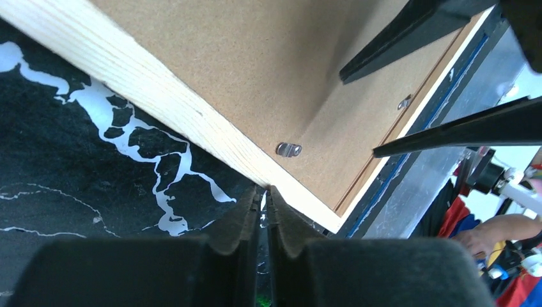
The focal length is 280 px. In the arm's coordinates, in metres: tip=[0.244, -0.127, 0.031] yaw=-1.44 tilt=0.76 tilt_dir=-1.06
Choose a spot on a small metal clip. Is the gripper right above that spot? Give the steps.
Small metal clip: at (288, 150)
Going straight down, the gripper lands at: (242, 174)
Gap right in the image: about 0.025 m
Gap up in the image: about 0.011 m
Image right, in the arm's axes = (cos(yaw), sin(yaw)) = (cos(-1.44), sin(-1.44)) = (0.130, -0.991)
Image up, in the arm's axes = (-sin(yaw), cos(yaw)) = (0.991, 0.130)
Move = gap right * image right + gap up * image up = 0.025 * (0.130, -0.991) + 0.011 * (0.991, 0.130) = (0.014, -0.023) m
Goal = tip + move = (0.244, -0.127) + (0.014, -0.023) = (0.258, -0.150) m
Distance to move = sqrt(0.014^2 + (-0.023)^2) = 0.027 m
Lined up (within 0.02 m)? 0.027 >= 0.02, so no
